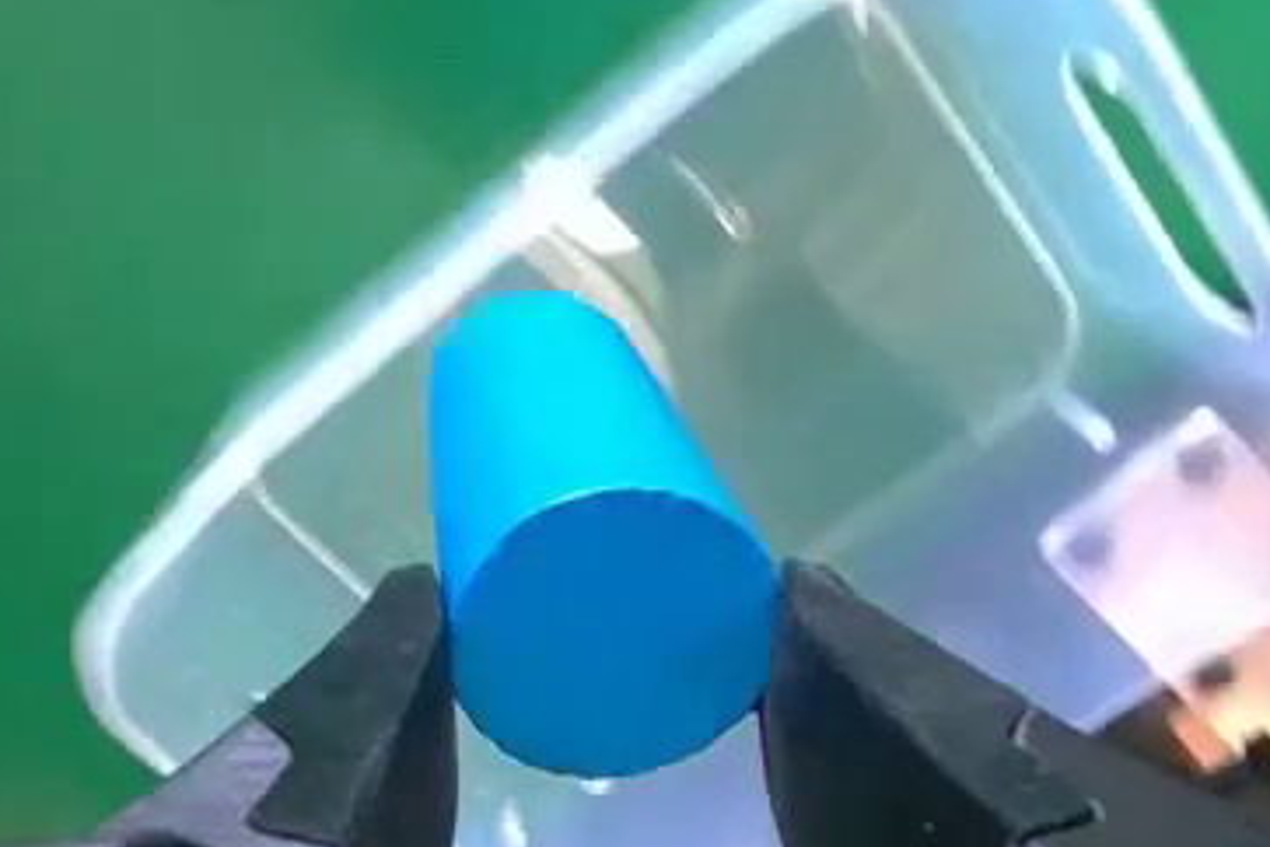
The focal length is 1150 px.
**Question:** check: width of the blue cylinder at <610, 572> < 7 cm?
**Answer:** Yes

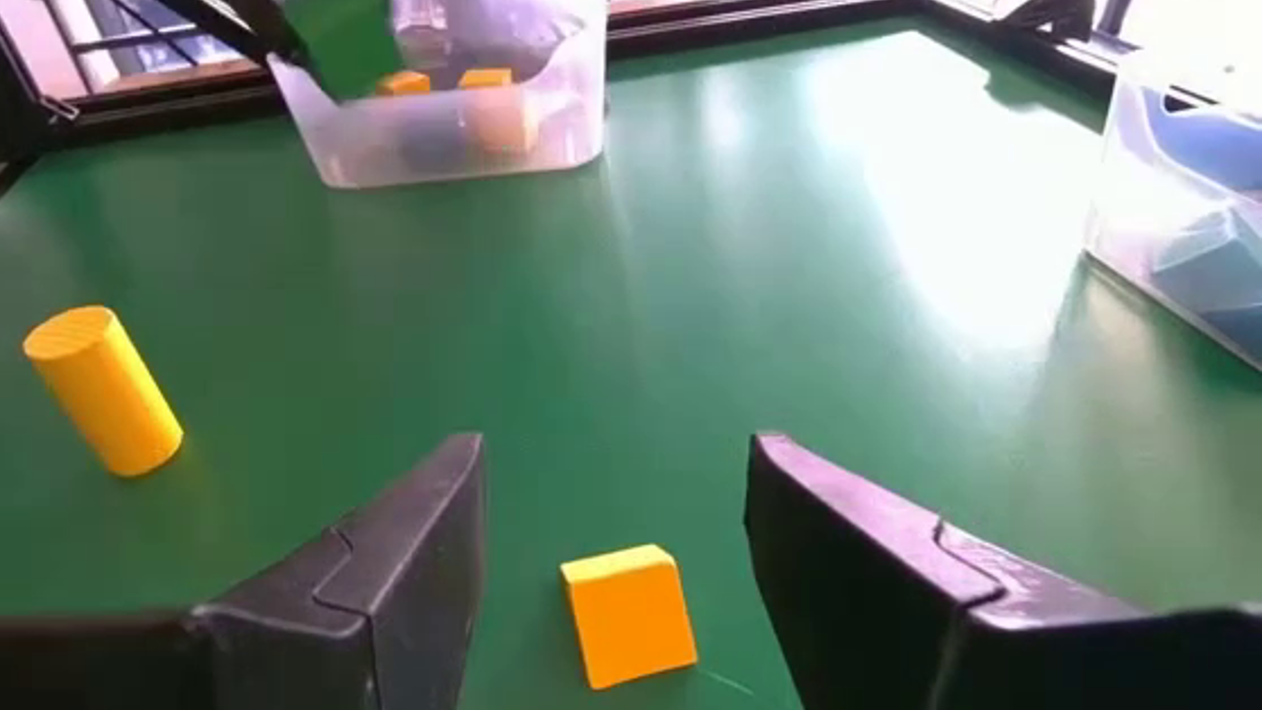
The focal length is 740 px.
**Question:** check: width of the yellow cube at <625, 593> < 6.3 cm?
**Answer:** Yes

